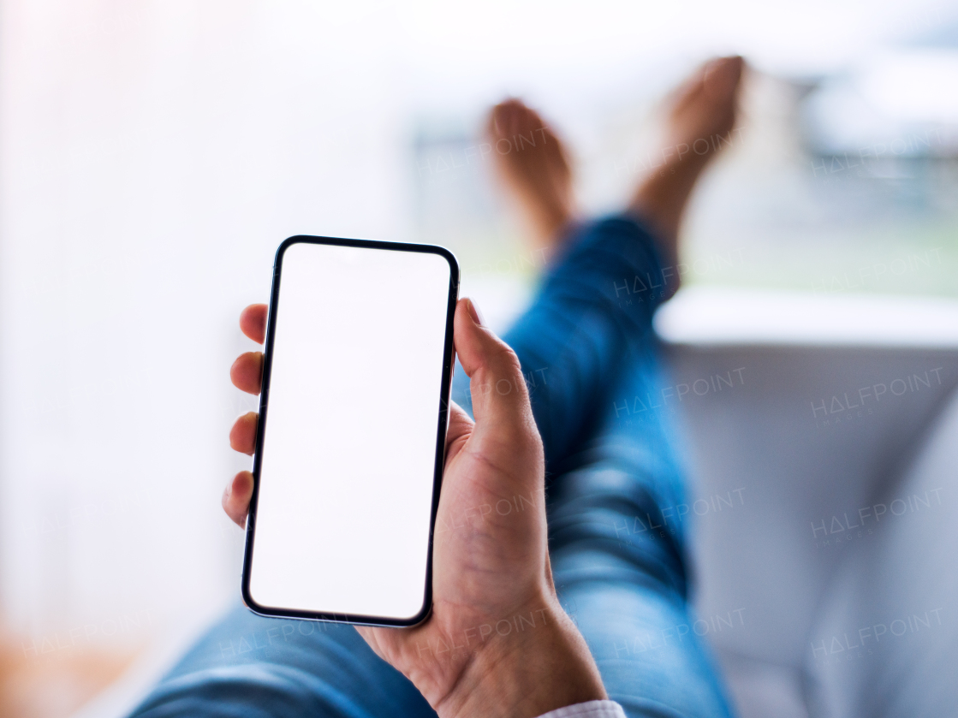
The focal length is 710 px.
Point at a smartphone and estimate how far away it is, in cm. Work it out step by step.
Position in the image: (351, 430)
Edges: (331, 617), (371, 242)
Apparent span = √((371 - 331)² + (617 - 242)²) = 377 px
Physical span ≈ 14.5 cm
Distance = focal length · physical span / apparent span = 710 · 14.5 / 377 = 27.3 cm
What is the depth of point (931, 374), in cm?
40.8
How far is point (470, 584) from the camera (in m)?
0.254
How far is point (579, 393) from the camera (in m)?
0.410
